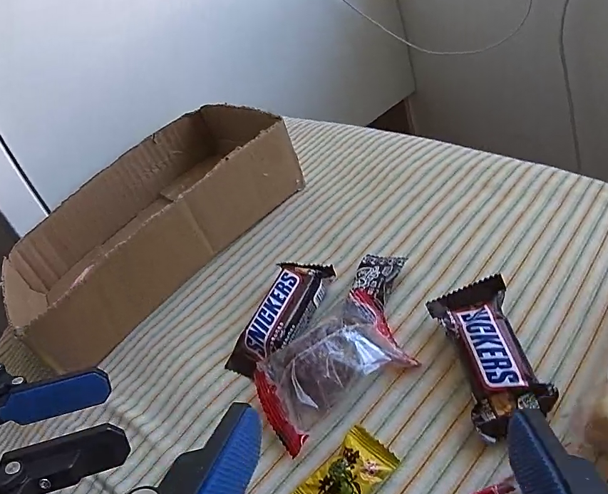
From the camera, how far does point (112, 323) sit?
288 millimetres

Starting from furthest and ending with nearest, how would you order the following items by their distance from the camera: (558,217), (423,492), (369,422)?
(558,217)
(369,422)
(423,492)

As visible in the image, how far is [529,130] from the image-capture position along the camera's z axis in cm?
61.6

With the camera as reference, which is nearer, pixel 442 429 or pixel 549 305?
pixel 442 429

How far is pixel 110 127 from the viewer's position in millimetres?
438

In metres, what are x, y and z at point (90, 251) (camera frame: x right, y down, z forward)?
(-0.219, -0.001, 0.411)

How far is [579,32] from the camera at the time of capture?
45.5 cm

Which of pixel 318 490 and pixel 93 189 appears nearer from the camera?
pixel 318 490

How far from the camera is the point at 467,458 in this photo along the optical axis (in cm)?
16.2

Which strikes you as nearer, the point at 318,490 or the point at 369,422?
the point at 318,490

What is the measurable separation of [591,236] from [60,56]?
1.608ft

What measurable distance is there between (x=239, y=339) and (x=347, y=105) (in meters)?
0.52

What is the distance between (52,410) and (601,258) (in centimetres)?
30.2

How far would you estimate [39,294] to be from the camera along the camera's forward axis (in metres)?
0.38

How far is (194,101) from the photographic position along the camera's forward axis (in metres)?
0.50

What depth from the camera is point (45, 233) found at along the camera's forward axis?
1.252ft

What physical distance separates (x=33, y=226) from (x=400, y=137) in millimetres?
376

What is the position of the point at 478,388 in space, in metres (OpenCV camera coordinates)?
(0.075, 0.061, 0.172)

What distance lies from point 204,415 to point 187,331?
7.1cm

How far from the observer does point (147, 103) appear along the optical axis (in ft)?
1.51

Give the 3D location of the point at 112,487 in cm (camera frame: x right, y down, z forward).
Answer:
(-11.5, 12.9, 20.5)

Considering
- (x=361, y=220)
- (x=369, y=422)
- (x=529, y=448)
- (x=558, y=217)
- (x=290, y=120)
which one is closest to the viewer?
(x=529, y=448)

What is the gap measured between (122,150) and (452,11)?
20.28 inches
